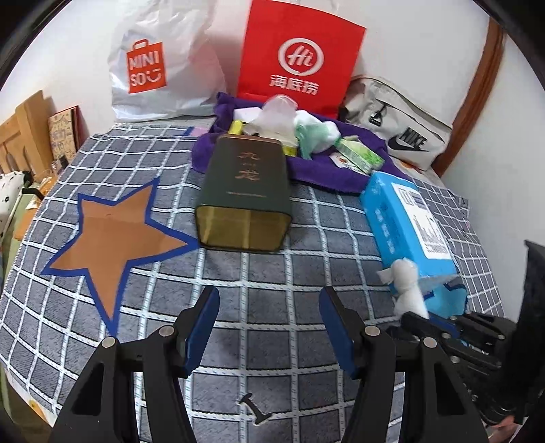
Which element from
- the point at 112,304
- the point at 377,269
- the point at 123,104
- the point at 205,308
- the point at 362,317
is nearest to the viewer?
the point at 205,308

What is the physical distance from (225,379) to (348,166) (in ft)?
1.105

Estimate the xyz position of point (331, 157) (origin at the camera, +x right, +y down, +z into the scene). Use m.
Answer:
(0.109, -0.138, 0.333)

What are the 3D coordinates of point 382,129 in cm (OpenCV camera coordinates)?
(26.3, -24.9, 38.7)

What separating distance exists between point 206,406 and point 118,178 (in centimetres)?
28.9

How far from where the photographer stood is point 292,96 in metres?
0.362

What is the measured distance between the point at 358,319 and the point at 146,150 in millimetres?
348

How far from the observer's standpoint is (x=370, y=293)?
0.201 meters

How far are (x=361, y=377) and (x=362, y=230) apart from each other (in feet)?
0.729

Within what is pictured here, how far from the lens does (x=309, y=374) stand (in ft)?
0.478

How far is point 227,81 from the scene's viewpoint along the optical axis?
14.48 inches

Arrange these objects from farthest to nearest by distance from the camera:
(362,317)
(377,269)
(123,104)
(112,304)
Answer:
1. (123,104)
2. (377,269)
3. (362,317)
4. (112,304)

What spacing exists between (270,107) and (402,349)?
346mm

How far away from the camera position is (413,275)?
15.5 cm

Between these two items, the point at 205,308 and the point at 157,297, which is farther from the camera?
the point at 157,297

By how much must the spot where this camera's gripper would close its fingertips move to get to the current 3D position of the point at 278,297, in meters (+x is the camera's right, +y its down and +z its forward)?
(0.008, 0.020, 0.052)

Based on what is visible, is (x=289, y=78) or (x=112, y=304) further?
(x=289, y=78)

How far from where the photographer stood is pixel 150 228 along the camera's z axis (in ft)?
0.643

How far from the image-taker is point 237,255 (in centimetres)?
20.0

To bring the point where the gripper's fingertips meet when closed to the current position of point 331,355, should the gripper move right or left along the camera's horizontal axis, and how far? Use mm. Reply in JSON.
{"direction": "right", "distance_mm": 55}

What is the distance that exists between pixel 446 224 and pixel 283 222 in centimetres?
39.3

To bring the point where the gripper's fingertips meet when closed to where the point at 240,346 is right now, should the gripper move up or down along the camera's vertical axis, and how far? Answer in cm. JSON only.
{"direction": "down", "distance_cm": 5.3}

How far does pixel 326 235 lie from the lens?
23.5cm

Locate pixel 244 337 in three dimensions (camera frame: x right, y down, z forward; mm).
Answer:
(-20, 82, 155)

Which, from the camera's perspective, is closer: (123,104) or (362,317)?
(362,317)

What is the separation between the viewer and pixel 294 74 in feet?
1.050

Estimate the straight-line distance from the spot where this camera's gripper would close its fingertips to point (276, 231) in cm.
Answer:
6.5
